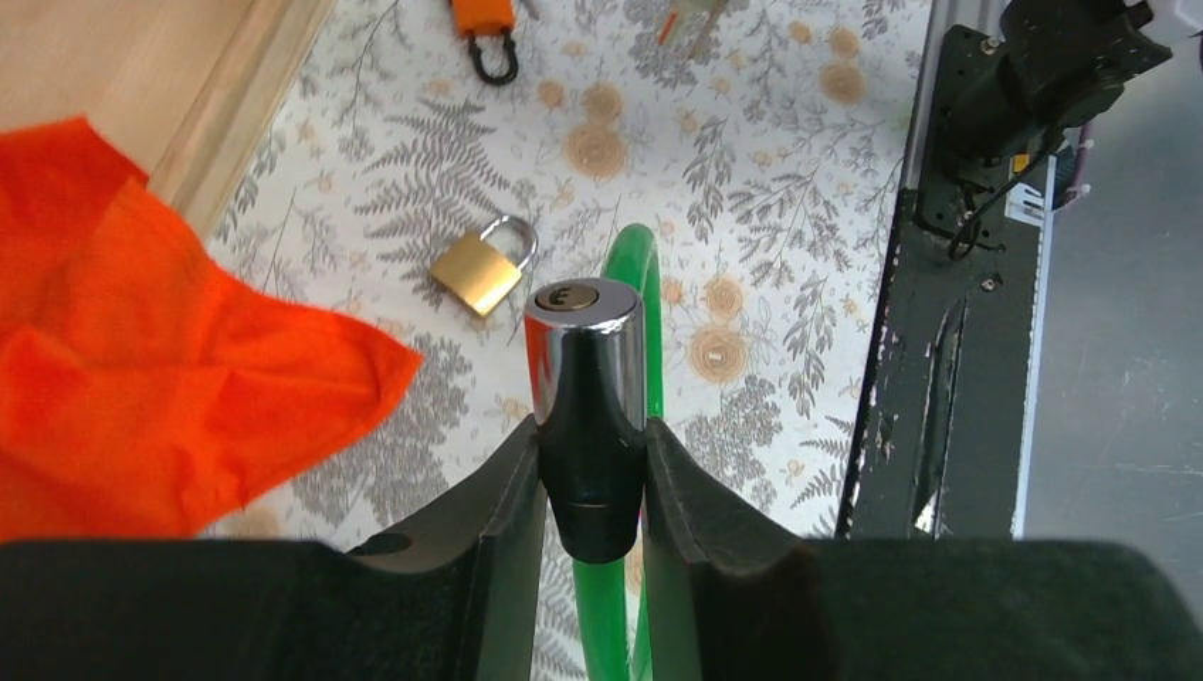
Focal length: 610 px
**Question:** How wide do my fingers need to spread to hold the brass padlock?
**Answer:** 1.8in

**Question:** Between the brass padlock and the lock barrel, what's closest to the camera?
**Answer:** the lock barrel

**Question:** Judging by the image, how wide do you think the lock barrel is?
**Answer:** 0.8in

